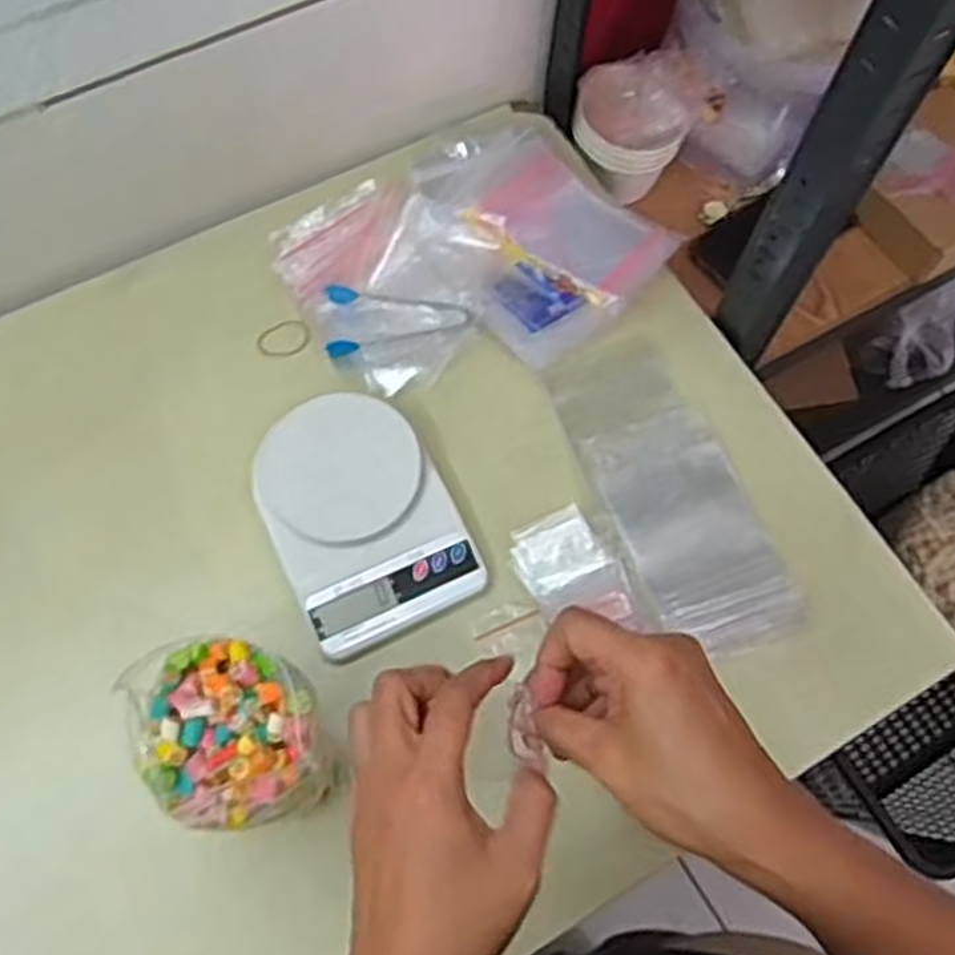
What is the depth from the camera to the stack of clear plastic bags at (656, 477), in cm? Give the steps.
Edge pixels: (590, 349), (739, 649)
True size across the view: about 24.9 cm
Size in pixels = sqrt((739 - 590)^2 + (649 - 349)^2) = 335 px
Focal length: about 970 px
Distance from the camera = focal length * true size / size in pixels = 970 * 24.9 / 335 = 72.1 cm
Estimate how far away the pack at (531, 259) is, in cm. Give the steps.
Edge pixels: (439, 149), (613, 320)
True size across the view: about 20.2 cm
Size in pixels = sqrt((613 - 439)^2 + (320 - 149)^2) = 244 px
Distance from the camera = focal length * true size / size in pixels = 970 * 20.2 / 244 = 80.3 cm
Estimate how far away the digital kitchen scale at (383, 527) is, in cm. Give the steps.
Edge pixels: (303, 402), (412, 630)
True size across the view: about 18.3 cm
Size in pixels = sqrt((412 - 303)^2 + (630 - 402)^2) = 253 px
Distance from the camera = focal length * true size / size in pixels = 970 * 18.3 / 253 = 70.2 cm
